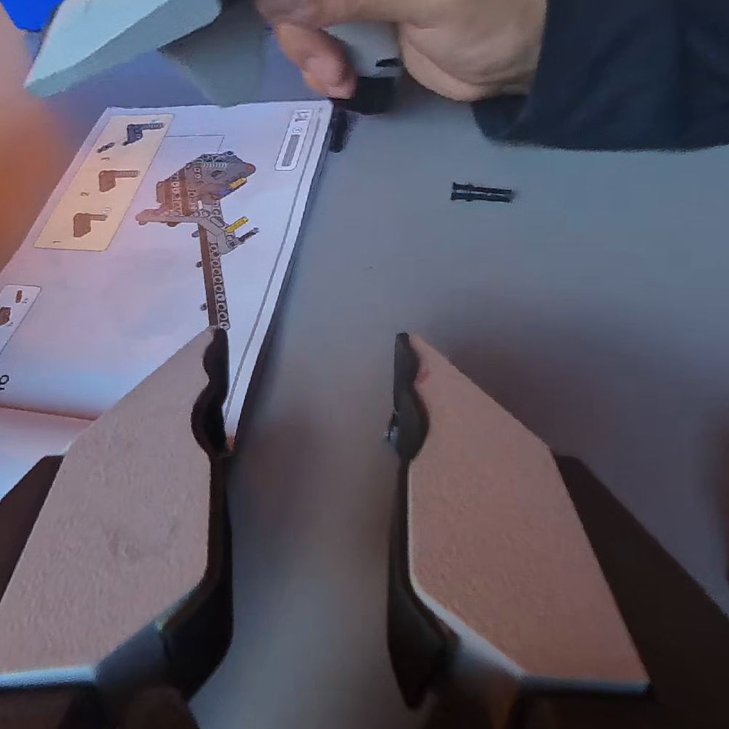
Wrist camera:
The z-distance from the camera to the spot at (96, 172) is 11.1 inches.
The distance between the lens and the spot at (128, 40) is 6.6 inches.
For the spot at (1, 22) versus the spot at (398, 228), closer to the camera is the spot at (398, 228).
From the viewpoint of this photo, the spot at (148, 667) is 2.5 inches away.
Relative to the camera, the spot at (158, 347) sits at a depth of 8.5 inches.
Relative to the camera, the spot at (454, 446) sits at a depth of 3.8 inches.
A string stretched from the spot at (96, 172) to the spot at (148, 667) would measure 10.9 inches.
